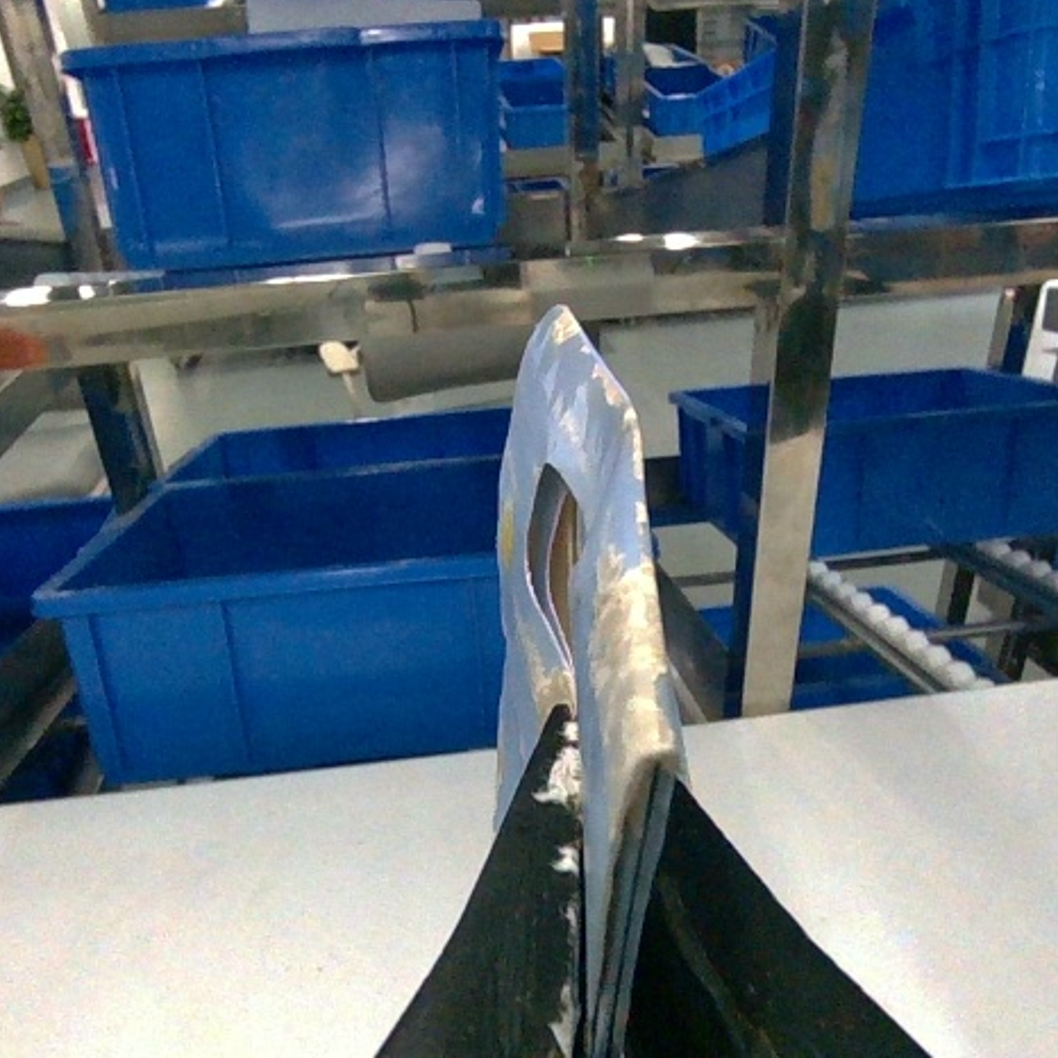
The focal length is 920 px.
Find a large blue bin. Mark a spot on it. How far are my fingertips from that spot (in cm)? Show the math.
Where the fingertips would meet: at (582, 739), depth ≈ 10.0 cm
Large blue bin: at (325, 144), depth ≈ 73.0 cm
Forward = object depth - fingertip depth = 73.0 - 10.0 = 63.0 cm
Right of the fingertips ≈ -15.0 cm
Down from the fingertips ≈ -33.3 cm
Distance = sqrt(forward^2 + right^2 + down^2) = sqrt(63.0^2 + (-15.0)^2 + (-33.3)^2) = 72.8 cm
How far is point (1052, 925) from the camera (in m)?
0.509
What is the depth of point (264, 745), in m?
0.716
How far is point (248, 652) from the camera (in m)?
0.689
